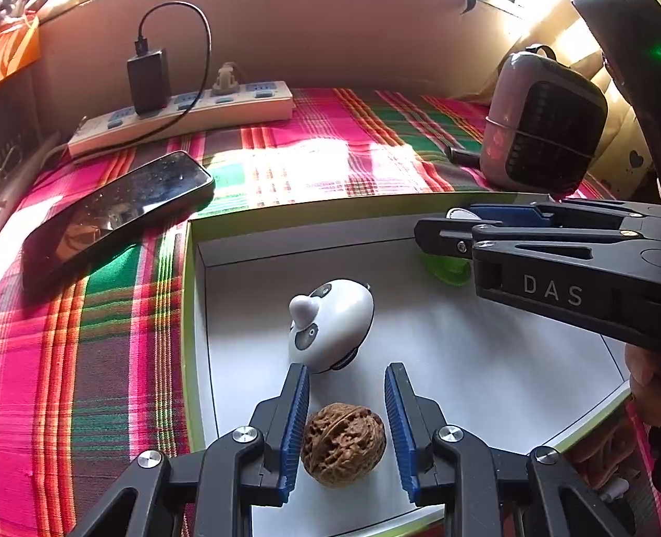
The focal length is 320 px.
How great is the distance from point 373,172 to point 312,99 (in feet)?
0.620

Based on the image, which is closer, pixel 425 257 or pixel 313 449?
pixel 313 449

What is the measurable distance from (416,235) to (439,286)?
32 millimetres

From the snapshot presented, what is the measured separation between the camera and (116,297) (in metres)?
0.152

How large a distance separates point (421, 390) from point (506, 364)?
51mm

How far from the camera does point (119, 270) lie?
0.164m

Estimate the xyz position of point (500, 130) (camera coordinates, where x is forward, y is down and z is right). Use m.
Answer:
(0.221, -0.117, 0.137)

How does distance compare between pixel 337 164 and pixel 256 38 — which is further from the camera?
pixel 256 38

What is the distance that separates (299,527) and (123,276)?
0.160 metres

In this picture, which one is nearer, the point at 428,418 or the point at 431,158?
the point at 428,418

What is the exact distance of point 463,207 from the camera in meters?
0.183

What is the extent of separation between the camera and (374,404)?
0.415ft

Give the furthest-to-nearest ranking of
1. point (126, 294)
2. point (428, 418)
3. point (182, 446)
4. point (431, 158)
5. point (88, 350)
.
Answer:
1. point (431, 158)
2. point (126, 294)
3. point (88, 350)
4. point (182, 446)
5. point (428, 418)

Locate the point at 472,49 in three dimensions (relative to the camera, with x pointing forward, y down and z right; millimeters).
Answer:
(426, -389, 239)

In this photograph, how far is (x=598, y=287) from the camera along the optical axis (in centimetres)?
6.1

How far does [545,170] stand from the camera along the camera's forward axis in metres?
0.228

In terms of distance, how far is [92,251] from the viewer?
16.3cm

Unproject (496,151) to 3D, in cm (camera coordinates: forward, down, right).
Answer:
(23.3, -10.1, 13.9)

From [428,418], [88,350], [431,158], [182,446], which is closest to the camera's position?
[428,418]

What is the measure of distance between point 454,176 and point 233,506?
0.278 meters

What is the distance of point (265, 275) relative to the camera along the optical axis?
0.167m

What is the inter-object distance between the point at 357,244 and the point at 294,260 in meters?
0.038

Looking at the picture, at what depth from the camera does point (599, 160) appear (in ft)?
1.774
